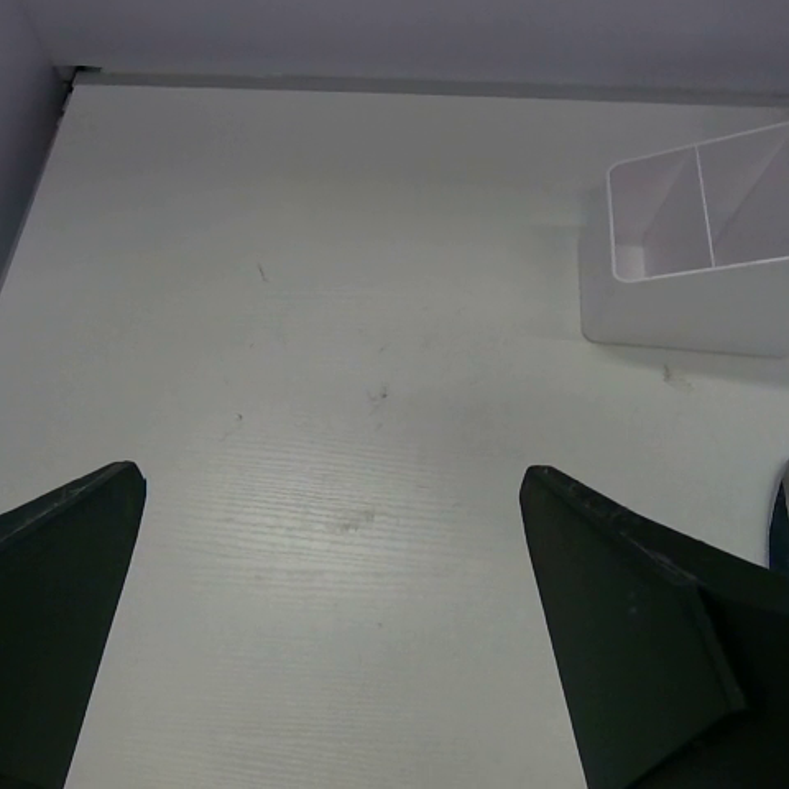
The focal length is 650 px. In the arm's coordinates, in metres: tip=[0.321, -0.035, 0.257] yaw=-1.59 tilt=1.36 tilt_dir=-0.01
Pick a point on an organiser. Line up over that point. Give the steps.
Organiser: at (707, 250)
Where the gripper would land: (351, 629)
Gap right in the picture ≈ 0.206 m
Gap up in the picture ≈ 0.196 m
Picture right, in the arm's axes = (cos(yaw), sin(yaw)) = (cos(-1.59), sin(-1.59)) = (-0.019, -1.000)
Picture up, in the arm's axes = (-sin(yaw), cos(yaw)) = (1.000, -0.019)
Move = gap right × picture right + gap up × picture up = 0.206 × (-0.019, -1.000) + 0.196 × (1.000, -0.019) = (0.192, -0.210) m
Target = tip + move = (0.321, -0.035) + (0.192, -0.210) = (0.513, -0.245) m
Length of the move = √(0.192² + (-0.210)²) = 0.285 m
Lined up before moving (within 0.02 m)? 0.285 ≥ 0.02, so no
